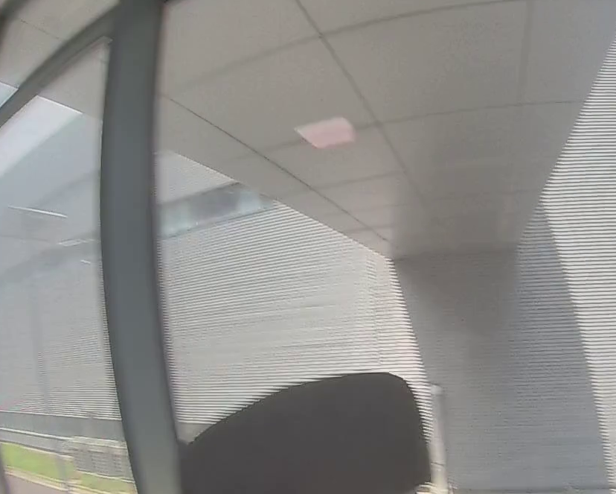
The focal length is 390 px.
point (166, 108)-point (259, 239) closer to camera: Point (259, 239)
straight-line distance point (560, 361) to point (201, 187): 100.9 centimeters
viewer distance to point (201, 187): 111.9 centimeters
